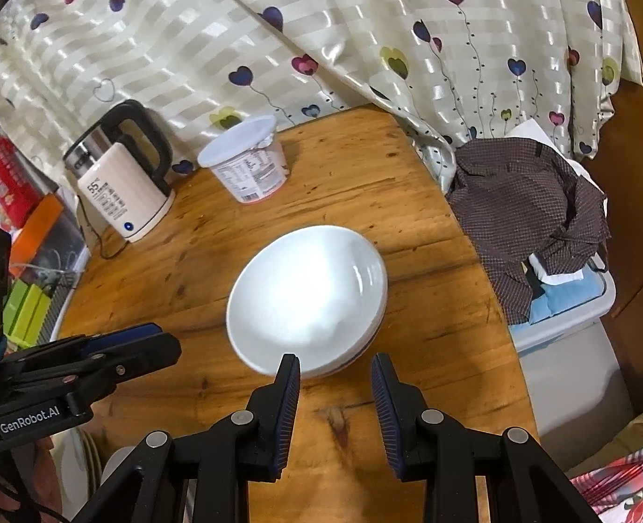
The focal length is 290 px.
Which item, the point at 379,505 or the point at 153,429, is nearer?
the point at 379,505

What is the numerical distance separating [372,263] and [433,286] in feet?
0.24

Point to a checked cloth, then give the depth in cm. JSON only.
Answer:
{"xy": [528, 203], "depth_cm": 43.2}

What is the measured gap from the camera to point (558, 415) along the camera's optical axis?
543mm

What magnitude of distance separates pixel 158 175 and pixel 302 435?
50.3cm

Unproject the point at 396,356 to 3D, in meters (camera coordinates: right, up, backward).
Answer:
(0.054, -0.069, -0.196)

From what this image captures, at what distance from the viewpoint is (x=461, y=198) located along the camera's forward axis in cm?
54.0

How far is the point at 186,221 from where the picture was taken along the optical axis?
0.44 m

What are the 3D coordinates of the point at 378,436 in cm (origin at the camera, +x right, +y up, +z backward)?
(3.8, -11.6, -16.4)

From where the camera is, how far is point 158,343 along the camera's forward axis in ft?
0.44

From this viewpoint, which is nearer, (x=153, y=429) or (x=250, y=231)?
(x=153, y=429)

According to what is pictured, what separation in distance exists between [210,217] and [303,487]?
1.238 feet

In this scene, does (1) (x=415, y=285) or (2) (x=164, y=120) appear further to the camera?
(2) (x=164, y=120)

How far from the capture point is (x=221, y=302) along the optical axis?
0.29 metres

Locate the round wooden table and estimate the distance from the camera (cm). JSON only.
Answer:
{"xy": [379, 167], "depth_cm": 34.7}

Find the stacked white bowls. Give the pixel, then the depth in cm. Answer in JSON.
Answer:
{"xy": [307, 297], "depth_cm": 20.3}

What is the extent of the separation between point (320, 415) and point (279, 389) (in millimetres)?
118

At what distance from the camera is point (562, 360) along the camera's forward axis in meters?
0.63

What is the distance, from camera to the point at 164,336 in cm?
13.7

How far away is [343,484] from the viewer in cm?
14.9
